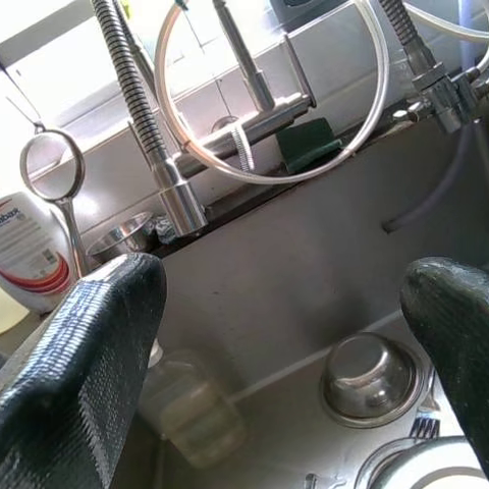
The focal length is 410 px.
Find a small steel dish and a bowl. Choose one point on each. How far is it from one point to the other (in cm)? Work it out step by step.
Small steel dish: at (132, 236), depth ≈ 44.8 cm
Bowl: at (371, 382), depth ≈ 43.5 cm
Offset in the image plane ≈ 29.9 cm
Depth offset = 44.8 − 43.5 = 1.3 cm
Distance = √(offset in the image plane² + depth offset²) = √(29.9² + 1.3²) = 29.9 cm
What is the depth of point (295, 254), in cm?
47.7
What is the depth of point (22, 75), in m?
0.46
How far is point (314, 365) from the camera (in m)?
0.52
